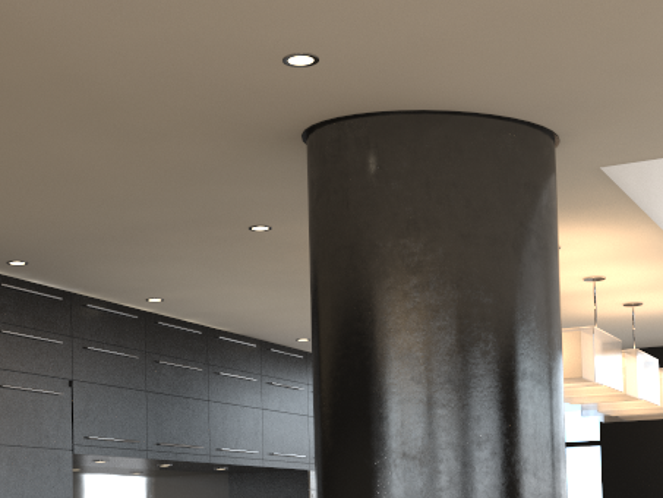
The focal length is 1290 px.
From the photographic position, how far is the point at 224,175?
492 cm

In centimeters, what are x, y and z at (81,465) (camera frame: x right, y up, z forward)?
(-157, -134, 796)

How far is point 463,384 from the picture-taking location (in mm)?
4101

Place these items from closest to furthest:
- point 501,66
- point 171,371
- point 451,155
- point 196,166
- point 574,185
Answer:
point 501,66 < point 451,155 < point 196,166 < point 574,185 < point 171,371

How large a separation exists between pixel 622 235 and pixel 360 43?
109 inches

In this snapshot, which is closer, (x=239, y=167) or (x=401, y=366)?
(x=401, y=366)

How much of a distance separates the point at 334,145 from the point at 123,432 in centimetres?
349

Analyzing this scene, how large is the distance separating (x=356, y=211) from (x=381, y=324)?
14.8 inches

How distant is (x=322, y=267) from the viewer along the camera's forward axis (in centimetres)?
427

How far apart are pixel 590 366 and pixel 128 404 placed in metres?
2.81

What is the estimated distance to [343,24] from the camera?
11.7ft

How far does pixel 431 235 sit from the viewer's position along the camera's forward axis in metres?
4.19

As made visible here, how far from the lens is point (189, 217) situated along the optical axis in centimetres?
554

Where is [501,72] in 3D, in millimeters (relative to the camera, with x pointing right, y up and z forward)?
(498, 508, 3948)

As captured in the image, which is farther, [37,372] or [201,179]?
[37,372]

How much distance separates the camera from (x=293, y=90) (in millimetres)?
4037

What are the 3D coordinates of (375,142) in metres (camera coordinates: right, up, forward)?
(0.14, 0.33, 4.25)

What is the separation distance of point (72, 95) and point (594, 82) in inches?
62.3

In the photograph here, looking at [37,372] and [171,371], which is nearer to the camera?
[37,372]

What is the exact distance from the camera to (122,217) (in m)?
5.50

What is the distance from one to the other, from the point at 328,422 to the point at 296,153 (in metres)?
1.04

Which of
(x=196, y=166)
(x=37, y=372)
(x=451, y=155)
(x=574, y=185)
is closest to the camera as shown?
(x=451, y=155)

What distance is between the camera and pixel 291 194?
5.22m
